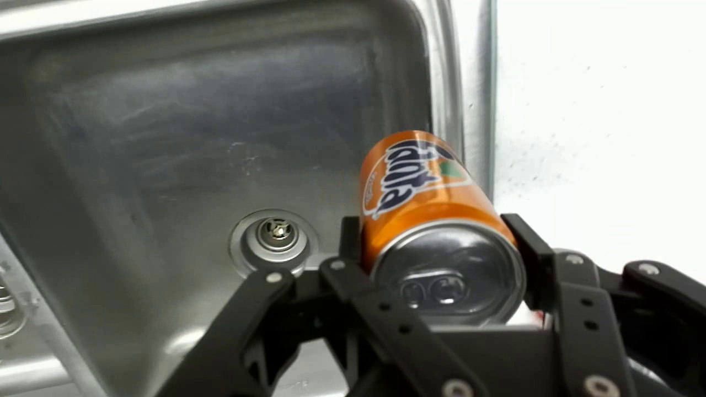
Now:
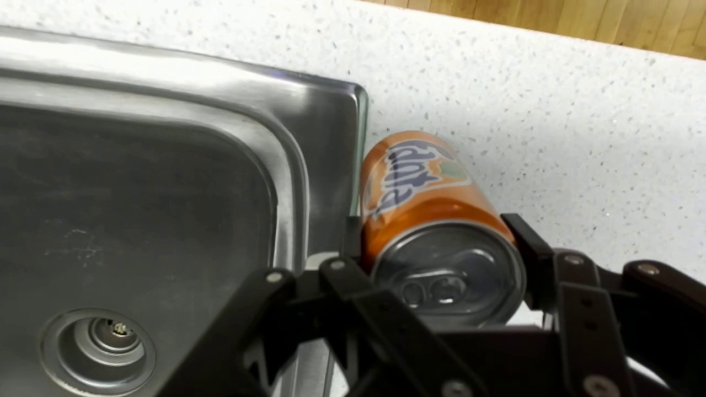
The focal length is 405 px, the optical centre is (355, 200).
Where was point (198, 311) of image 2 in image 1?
[344, 194]
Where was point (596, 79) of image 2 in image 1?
out of view
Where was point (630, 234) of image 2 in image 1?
out of view
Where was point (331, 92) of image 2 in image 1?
out of view
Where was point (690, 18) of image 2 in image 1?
out of view
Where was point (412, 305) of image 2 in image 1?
moved
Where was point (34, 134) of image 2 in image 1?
[188, 64]
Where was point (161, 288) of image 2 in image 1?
[311, 180]
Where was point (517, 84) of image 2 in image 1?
out of view
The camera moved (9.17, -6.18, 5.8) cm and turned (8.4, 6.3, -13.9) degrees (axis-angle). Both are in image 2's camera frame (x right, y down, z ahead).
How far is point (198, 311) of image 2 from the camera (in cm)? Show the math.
Same point in image 1: (344, 194)
Lens distortion: small
Corrected for the turn = (344, 194) rotated by (-8.4, -6.3, 13.9) degrees = (294, 245)
Shift in x = 294 − 198 = 96 px
Pixels from centre = 294 − 355 = -61 px
Depth = (focal length × move right − pixels from centre × move ahead) ÷ shift = (405 × 9.17 − (-61) × 5.8) ÷ 96 = (3713.85 − (-353.8)) ÷ 96 = 4067.65 ÷ 96 = 42.4 cm
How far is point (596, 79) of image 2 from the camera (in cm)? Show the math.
Same point in image 1: out of view, so can't triangulate
Depth ≈ 24.3 cm
